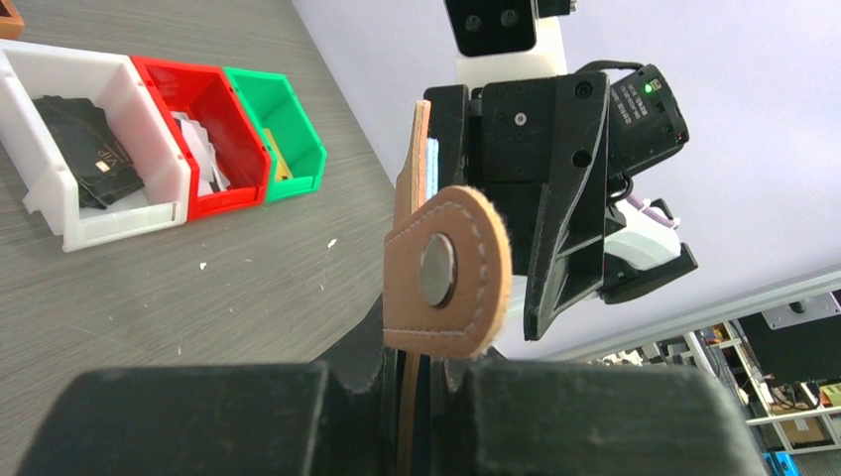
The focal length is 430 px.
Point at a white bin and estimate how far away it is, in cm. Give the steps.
Location: (45, 69)
Edge pixels: (68, 48), (115, 239)
Size in pixels = sqrt((115 - 68)^2 + (239 - 48)^2) = 197 px
Actual size ≈ 18.7 cm
Depth = focal length * actual size / size in pixels = 430 * 18.7 / 197 = 40.8 cm
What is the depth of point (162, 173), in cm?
46.2
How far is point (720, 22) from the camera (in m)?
0.684
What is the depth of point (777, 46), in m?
0.664
